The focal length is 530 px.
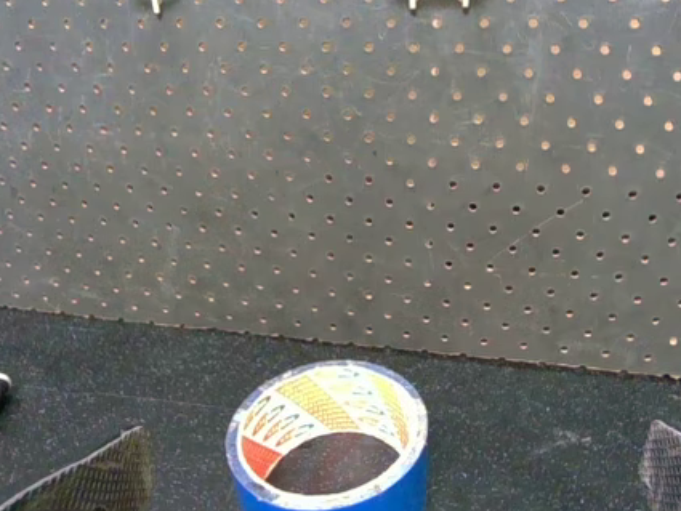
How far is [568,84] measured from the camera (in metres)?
0.270

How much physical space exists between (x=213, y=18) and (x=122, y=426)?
245 millimetres

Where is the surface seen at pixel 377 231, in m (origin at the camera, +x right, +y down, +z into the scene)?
(0.024, -0.015, 0.332)

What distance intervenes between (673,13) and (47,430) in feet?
1.347

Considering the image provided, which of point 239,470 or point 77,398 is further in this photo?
point 77,398

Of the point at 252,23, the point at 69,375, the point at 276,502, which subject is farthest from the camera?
the point at 69,375

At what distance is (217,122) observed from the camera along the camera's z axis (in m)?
0.339

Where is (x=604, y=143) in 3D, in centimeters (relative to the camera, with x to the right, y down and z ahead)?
(14.4, -6.1, 27.4)

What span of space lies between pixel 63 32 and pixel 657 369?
0.427 m

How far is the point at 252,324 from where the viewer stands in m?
0.384

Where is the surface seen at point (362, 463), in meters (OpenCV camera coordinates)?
(0.012, 0.112, 0.279)

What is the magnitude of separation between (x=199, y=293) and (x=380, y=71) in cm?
20.2

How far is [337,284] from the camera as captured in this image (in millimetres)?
353

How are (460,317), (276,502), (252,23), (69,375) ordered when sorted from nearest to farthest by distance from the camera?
1. (276,502)
2. (252,23)
3. (460,317)
4. (69,375)

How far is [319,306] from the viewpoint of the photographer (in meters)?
0.363

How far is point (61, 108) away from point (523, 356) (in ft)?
1.133

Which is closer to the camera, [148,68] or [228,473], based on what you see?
[228,473]

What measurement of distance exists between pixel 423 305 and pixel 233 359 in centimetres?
13.6

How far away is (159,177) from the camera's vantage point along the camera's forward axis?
0.365m

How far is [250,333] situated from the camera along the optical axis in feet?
1.273

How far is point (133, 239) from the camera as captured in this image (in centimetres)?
38.9

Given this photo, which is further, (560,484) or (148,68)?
(148,68)

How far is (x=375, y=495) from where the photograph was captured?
20.6cm
